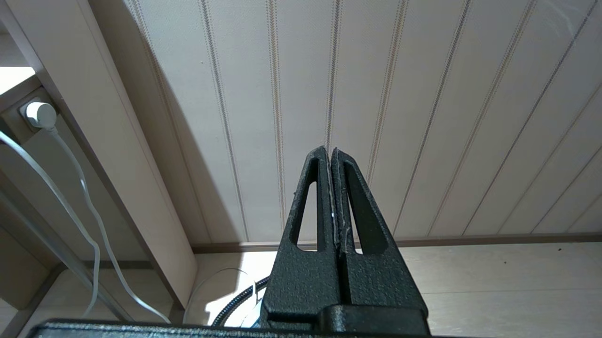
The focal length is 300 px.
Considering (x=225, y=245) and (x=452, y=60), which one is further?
(x=225, y=245)

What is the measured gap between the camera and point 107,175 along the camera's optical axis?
50.8 cm

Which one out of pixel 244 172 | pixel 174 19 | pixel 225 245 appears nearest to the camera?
pixel 174 19

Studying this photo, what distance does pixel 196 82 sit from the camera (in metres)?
0.553

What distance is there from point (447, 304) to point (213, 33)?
845mm

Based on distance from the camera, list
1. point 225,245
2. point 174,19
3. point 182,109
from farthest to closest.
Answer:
point 225,245, point 182,109, point 174,19

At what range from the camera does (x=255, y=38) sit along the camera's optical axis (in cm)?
50.0

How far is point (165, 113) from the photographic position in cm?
59.8

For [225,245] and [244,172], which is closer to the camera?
[244,172]

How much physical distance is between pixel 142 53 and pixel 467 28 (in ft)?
1.795

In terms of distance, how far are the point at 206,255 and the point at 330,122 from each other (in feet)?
1.843

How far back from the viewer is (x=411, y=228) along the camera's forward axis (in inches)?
34.00

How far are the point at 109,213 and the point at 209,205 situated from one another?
0.728 feet

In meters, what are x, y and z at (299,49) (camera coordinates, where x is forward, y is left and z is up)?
(0.512, 0.006, 0.206)

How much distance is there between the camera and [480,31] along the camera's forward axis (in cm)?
49.6

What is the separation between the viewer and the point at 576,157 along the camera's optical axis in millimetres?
705

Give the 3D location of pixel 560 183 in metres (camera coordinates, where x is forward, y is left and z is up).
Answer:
(0.764, -0.659, -0.035)

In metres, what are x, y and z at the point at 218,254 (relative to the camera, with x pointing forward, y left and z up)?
(0.894, 0.249, -0.249)

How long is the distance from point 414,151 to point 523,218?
0.464 meters

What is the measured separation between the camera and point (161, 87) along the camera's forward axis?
1.832 feet

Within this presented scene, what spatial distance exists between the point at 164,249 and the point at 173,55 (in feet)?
1.421

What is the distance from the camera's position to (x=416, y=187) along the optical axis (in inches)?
29.36

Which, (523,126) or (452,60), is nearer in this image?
(452,60)
